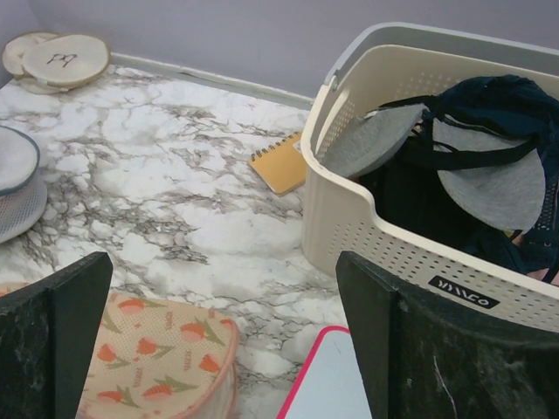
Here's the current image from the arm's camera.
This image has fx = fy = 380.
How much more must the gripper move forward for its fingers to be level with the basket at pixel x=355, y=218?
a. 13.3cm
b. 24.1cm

a

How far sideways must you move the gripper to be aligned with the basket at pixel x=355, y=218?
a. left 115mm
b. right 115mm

b

